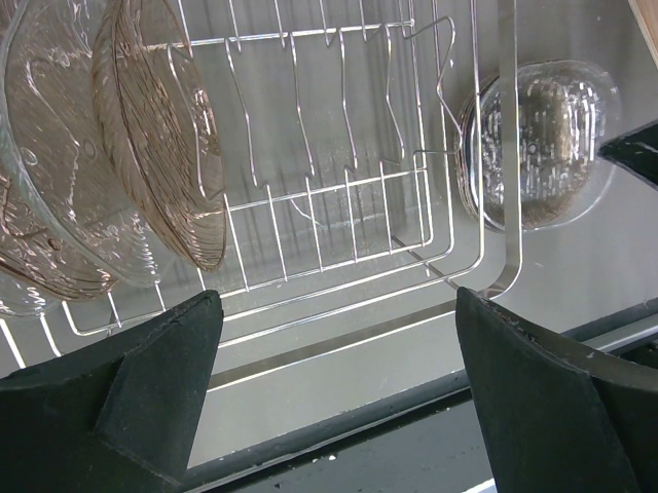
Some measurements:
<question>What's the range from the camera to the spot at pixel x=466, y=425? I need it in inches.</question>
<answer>It's roughly 17.3 in from the lens.</answer>
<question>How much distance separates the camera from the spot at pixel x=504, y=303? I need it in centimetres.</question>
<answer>Its depth is about 42.4 cm.</answer>
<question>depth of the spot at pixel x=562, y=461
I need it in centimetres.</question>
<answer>Approximately 7.7 cm.</answer>
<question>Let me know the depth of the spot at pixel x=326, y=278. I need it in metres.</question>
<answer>Looks like 0.348 m.</answer>
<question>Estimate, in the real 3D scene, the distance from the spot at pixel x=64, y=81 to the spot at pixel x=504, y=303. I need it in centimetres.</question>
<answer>Estimated: 41.3 cm.</answer>
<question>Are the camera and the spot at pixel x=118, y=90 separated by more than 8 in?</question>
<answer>No</answer>
